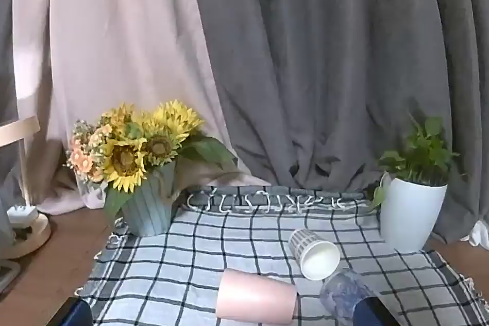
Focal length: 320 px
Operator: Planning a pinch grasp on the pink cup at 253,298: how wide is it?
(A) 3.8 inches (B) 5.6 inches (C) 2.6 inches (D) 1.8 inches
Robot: C
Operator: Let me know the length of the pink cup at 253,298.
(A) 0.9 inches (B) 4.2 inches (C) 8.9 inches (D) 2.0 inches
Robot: B
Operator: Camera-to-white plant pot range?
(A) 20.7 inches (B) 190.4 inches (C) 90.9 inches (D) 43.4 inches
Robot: A
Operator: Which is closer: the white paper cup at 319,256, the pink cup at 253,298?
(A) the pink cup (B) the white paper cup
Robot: A
